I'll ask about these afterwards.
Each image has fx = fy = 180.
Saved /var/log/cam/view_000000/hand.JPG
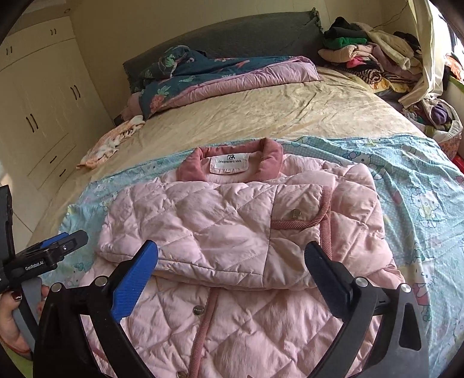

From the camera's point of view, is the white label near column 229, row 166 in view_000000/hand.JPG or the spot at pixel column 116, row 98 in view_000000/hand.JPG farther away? the spot at pixel column 116, row 98 in view_000000/hand.JPG
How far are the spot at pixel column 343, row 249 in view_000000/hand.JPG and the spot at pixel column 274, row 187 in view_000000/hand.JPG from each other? 13.0 centimetres
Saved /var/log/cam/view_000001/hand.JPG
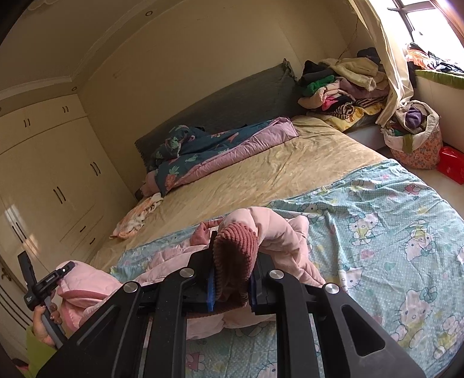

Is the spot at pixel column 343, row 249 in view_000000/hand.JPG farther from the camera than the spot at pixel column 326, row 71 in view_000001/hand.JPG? no
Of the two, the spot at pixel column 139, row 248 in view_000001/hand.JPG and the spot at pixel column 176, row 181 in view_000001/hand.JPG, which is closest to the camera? the spot at pixel column 139, row 248 in view_000001/hand.JPG
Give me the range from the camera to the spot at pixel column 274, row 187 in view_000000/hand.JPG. 26.1 centimetres
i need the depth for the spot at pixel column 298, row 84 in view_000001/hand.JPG 167.5 centimetres
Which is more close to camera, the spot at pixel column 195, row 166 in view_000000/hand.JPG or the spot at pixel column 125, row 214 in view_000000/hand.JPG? the spot at pixel column 125, row 214 in view_000000/hand.JPG
